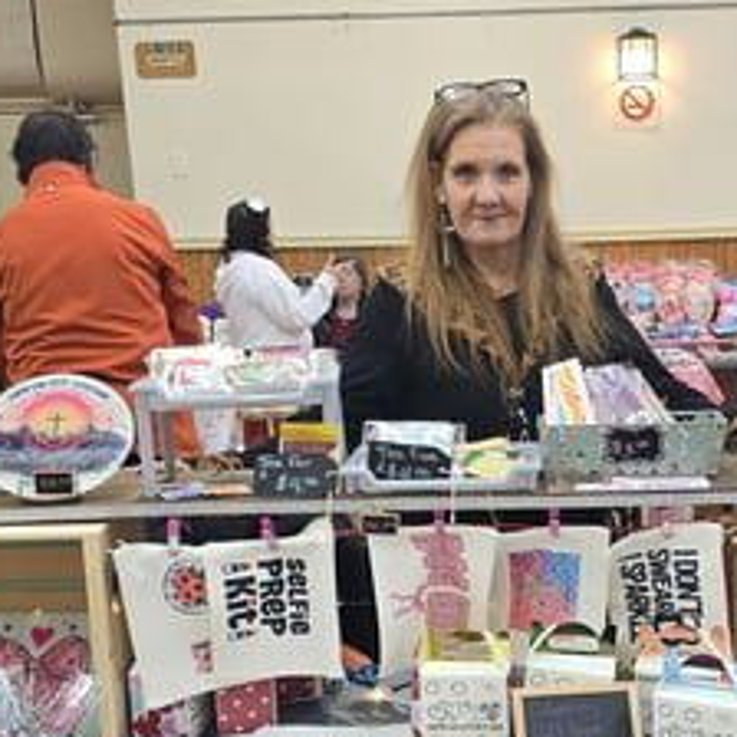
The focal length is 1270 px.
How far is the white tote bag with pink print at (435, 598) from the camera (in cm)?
181.2
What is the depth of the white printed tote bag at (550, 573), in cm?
183.6
